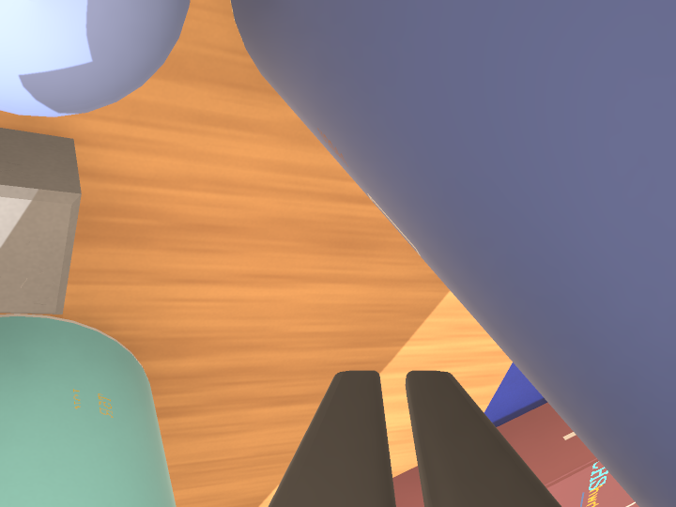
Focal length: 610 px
Please tell me the depth of the can near (517, 182) as seen from the camera. Answer in cm.
4.4 centimeters
Please tell me the depth of point (15, 98) as seen from the camera. Answer in cm.
7.8 centimeters
Please tell me the depth of point (560, 476) as seen from the camera. Answer in cm.
22.7 centimeters
Please tell me the depth of point (186, 223) as seen from the camera. Answer in cm.
14.0 centimeters
Please tell me the depth of point (5, 335) as seen from the camera. Answer in cm.
12.6 centimeters
Please tell me the depth of point (86, 6) as seen from the camera. Answer in cm.
7.1 centimeters
